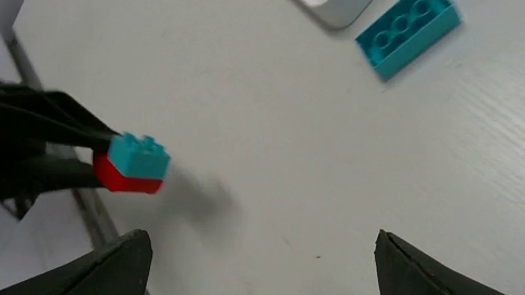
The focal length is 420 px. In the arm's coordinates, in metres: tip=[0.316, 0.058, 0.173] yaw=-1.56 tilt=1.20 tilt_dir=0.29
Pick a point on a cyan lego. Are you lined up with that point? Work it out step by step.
Cyan lego: pixel (425, 15)
Spot straight below the gripper: (412, 266)
Offset right in the image ≈ 0.029 m
Offset up in the image ≈ 0.160 m
Image right, in the arm's axes = (cos(yaw), sin(yaw)) = (cos(-1.56), sin(-1.56)) = (0.011, -1.000)
Image up, in the arm's axes = (-sin(yaw), cos(yaw)) = (1.000, 0.011)
Move = offset right · image right + offset up · image up = 0.029 · (0.011, -1.000) + 0.160 · (1.000, 0.011) = (0.160, -0.027) m
Goal = tip + move = (0.316, 0.058) + (0.160, -0.027) = (0.476, 0.031) m
Length of the move = √(0.160² + (-0.027)²) = 0.162 m
Lined up (within 0.02 m)? 0.162 ≥ 0.02, so no
